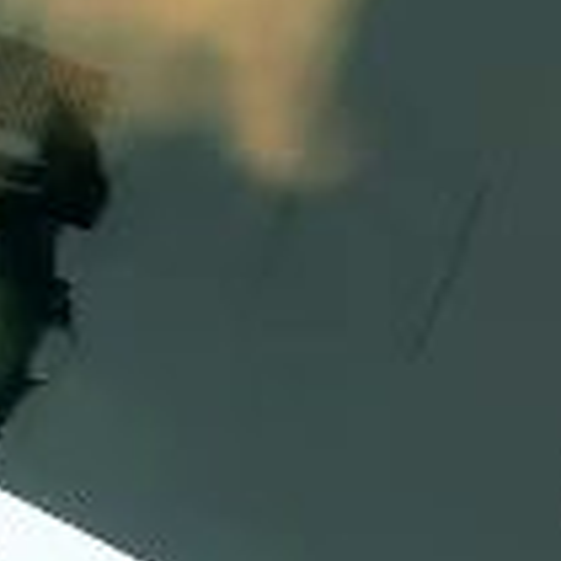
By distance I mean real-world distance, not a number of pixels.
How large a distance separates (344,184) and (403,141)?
0.96 inches

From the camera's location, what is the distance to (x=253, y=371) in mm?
455

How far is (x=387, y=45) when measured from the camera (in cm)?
44.9

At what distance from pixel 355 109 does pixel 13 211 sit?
142 millimetres

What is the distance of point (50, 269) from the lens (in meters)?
0.484

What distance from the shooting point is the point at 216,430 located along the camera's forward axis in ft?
1.502

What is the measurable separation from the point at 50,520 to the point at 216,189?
14.5cm

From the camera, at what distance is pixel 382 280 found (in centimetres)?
44.3

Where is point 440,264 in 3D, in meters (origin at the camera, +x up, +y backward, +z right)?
(0.005, -0.437, 0.055)

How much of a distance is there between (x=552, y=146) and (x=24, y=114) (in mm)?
202

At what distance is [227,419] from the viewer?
1.500 feet

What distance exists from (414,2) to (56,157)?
0.477ft

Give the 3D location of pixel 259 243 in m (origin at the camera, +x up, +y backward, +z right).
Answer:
(0.014, -0.458, -0.008)

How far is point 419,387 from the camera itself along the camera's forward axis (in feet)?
1.429

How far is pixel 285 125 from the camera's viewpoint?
0.458 m

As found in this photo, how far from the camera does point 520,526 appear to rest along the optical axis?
41.9 cm

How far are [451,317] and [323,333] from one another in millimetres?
46

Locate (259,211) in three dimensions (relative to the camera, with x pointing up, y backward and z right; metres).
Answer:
(0.025, -0.459, -0.008)
